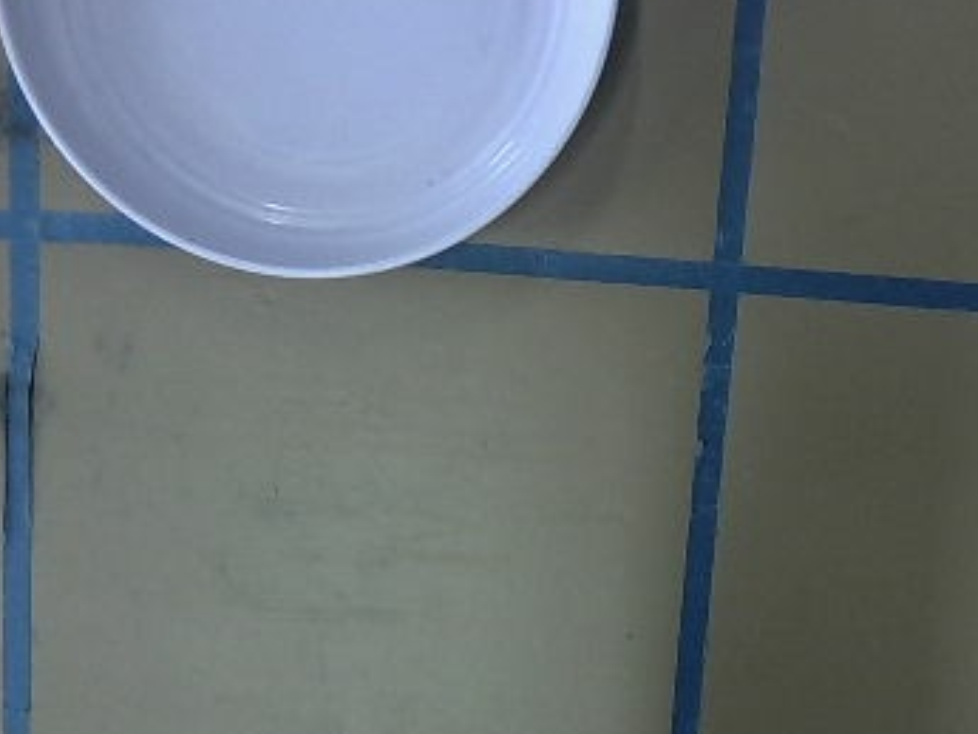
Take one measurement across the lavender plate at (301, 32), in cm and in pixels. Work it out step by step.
True size: about 19.2 cm
Edge pixels: (1, 39), (610, 39)
Size in pixels = 610 - 1 = 609 px
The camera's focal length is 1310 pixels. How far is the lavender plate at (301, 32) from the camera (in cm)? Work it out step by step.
Distance = focal length * true size / size in pixels = 1310 * 19.2 / 609 = 41.3 cm
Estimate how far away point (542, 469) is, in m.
0.459
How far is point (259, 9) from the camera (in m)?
0.433
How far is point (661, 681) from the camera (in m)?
0.471
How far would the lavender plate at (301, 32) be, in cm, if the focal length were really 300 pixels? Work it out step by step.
Distance = focal length * true size / size in pixels = 300 * 19.2 / 609 = 9.5 cm
